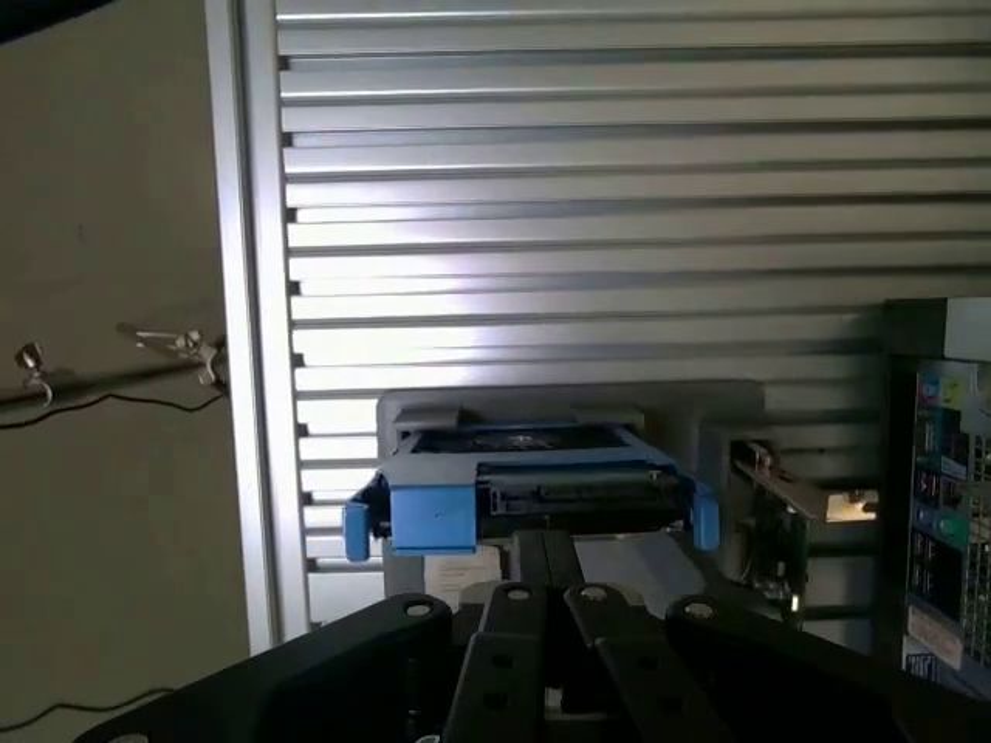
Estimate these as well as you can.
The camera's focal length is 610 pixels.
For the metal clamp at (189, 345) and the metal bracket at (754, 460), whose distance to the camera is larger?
the metal clamp
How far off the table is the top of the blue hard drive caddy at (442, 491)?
roughly 167 mm
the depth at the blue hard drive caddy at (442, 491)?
roughly 186 mm
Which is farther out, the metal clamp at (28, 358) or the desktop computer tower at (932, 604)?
the metal clamp
